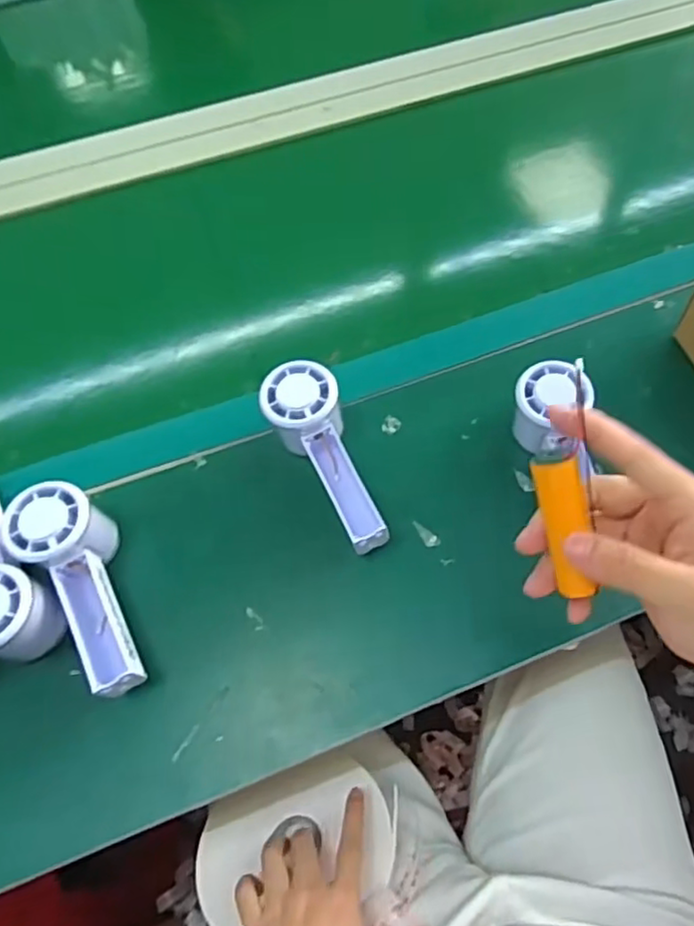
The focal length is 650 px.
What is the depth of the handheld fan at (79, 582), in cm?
45.5
